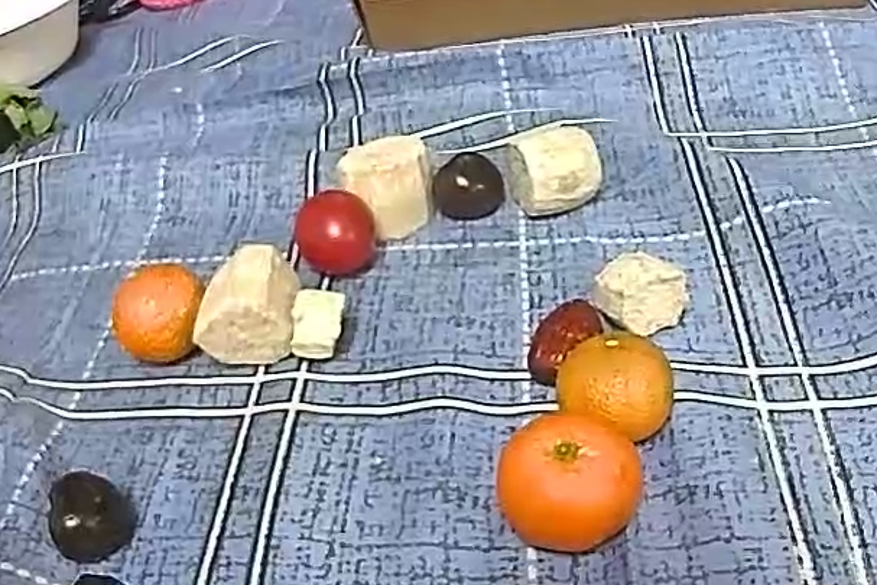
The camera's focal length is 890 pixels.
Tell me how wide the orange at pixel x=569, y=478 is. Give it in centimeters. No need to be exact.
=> It measures about 3 centimeters.
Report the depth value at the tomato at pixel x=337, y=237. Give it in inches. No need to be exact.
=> Roughly 12 inches from the viewpoint.
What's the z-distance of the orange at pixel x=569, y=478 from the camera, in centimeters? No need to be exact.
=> Maybe 21 centimeters.
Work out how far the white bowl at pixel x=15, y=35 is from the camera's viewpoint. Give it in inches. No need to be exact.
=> Somewhere near 19 inches.
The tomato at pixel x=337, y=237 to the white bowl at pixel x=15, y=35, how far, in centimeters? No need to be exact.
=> About 34 centimeters.
